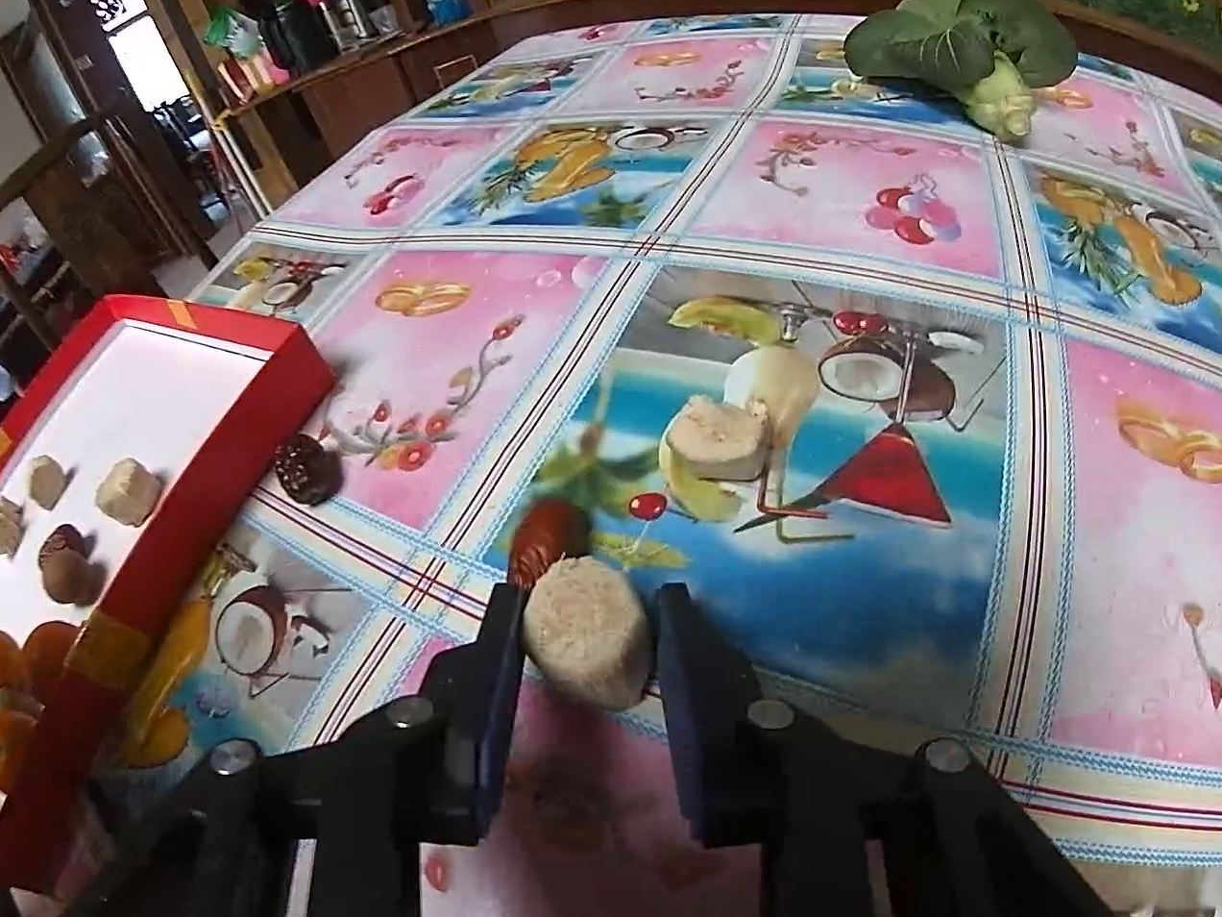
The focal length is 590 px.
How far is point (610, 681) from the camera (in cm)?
10.4
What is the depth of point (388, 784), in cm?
6.2
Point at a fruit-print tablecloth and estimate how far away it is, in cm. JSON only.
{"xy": [881, 226], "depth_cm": 19.6}
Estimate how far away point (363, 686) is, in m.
0.13
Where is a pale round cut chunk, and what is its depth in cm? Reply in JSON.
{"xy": [585, 641], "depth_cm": 10.4}
